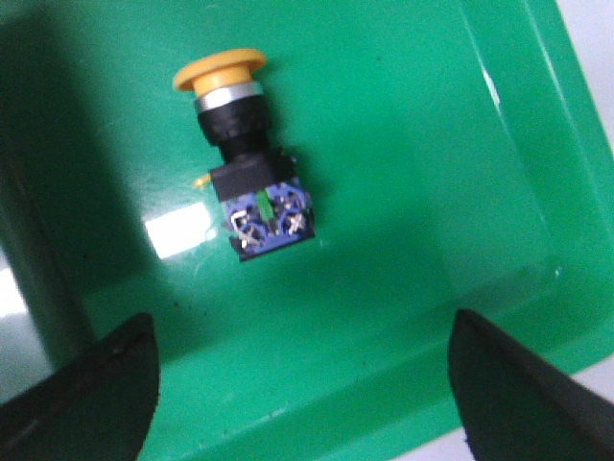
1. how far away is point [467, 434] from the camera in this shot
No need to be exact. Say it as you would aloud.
one hundred six millimetres
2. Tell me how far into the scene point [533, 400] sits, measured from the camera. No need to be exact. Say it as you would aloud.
seventy-nine millimetres
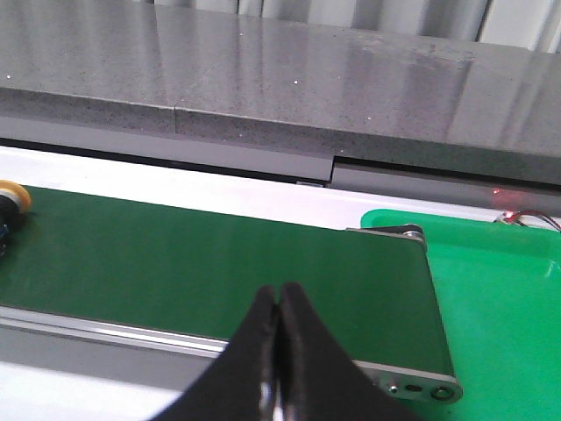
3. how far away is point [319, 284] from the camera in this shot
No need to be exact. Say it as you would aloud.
three hundred sixty-four millimetres
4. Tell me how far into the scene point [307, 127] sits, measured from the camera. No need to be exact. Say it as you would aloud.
five hundred sixty-nine millimetres
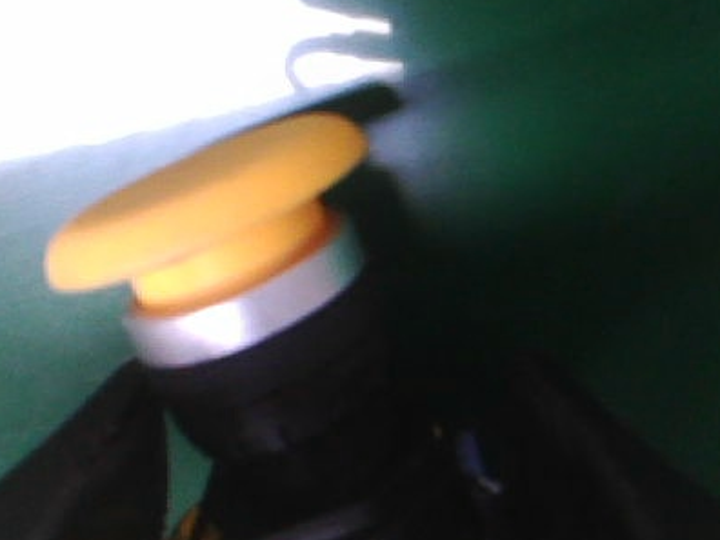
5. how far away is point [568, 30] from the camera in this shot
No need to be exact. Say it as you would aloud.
one hundred twenty-two millimetres
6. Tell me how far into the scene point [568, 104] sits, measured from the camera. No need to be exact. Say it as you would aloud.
one hundred twenty-five millimetres
